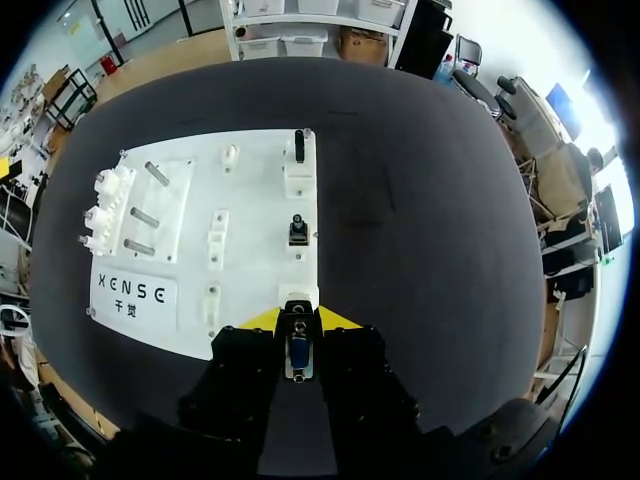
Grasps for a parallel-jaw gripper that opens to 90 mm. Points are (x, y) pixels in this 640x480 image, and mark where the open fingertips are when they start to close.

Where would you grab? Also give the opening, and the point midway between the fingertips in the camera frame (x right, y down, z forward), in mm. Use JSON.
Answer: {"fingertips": [[216, 159], [245, 158]], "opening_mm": 35, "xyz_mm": [-85, -82, 212]}

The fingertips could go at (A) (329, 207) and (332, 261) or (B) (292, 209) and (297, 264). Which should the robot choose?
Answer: B

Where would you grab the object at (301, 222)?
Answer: [[277, 235], [319, 236]]

